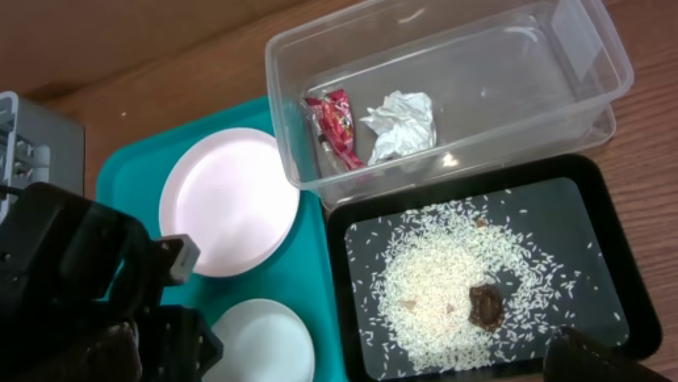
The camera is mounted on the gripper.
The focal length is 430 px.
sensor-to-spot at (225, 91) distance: 59.6 cm.
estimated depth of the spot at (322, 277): 47.0 cm.
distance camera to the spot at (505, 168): 43.1 cm.
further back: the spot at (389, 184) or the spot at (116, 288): The spot at (389, 184).
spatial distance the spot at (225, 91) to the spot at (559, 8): 42.0 cm.
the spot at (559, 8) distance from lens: 43.3 cm.
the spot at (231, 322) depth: 45.1 cm.
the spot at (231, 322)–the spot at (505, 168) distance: 32.6 cm.
